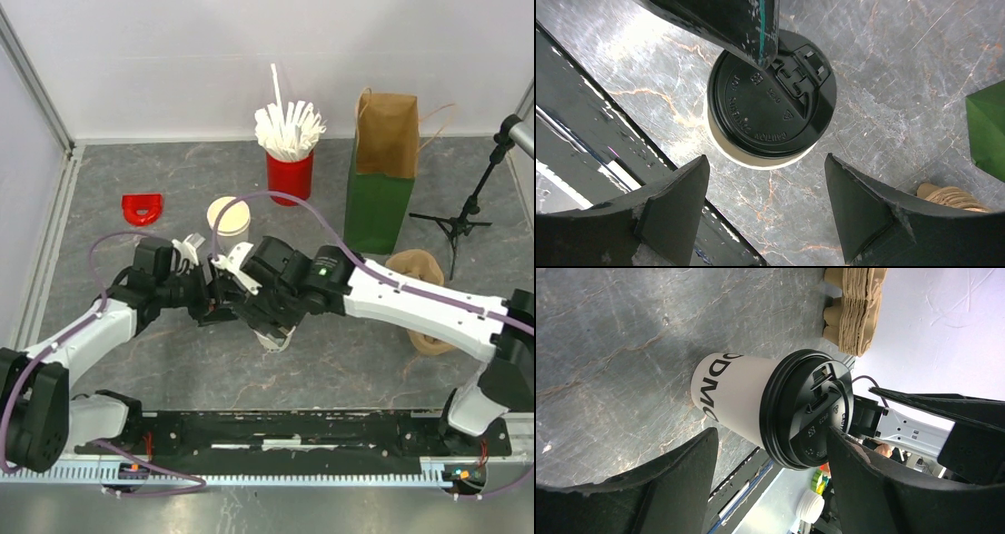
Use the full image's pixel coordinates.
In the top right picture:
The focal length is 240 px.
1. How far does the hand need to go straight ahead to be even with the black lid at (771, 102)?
0.031 metres
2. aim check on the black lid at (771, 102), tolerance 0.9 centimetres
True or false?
false
